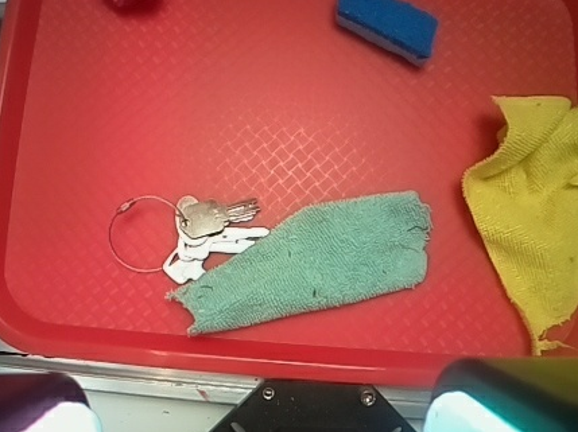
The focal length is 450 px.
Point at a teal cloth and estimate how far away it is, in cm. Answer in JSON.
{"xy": [317, 261], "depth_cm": 27.5}
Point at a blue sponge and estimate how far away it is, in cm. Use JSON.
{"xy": [388, 22], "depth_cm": 28.4}
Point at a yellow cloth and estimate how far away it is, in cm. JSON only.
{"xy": [559, 206], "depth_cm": 26.4}
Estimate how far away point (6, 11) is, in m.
0.295
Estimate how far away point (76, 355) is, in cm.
27.3
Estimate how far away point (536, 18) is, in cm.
30.0
